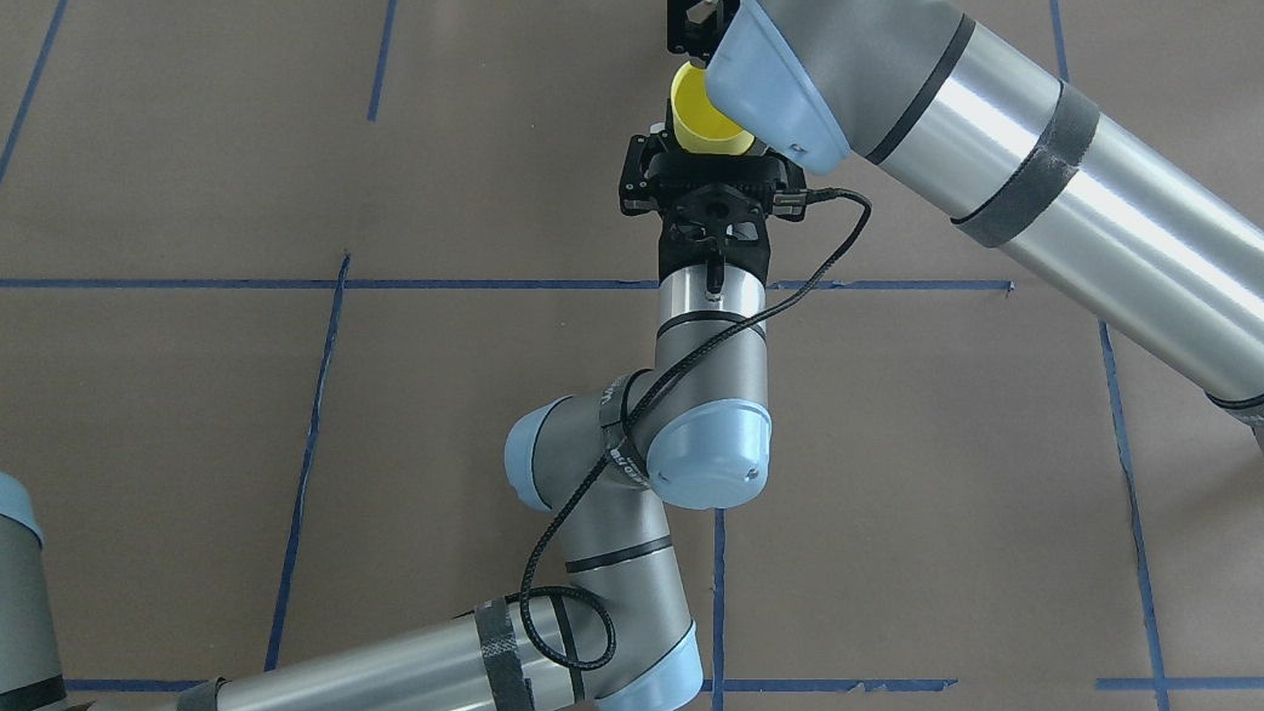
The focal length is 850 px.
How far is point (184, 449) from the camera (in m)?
0.83
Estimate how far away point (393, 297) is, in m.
0.89
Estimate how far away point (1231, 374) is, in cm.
40.1
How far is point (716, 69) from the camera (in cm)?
37.6
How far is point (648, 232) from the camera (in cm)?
92.0
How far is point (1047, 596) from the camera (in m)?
0.79
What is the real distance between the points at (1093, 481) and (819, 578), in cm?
28.5
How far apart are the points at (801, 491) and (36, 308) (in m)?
0.81
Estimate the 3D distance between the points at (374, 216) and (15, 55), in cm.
49.2
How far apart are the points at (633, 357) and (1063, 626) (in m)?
0.48
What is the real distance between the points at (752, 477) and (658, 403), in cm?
7.5
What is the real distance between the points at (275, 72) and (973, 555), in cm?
94.3
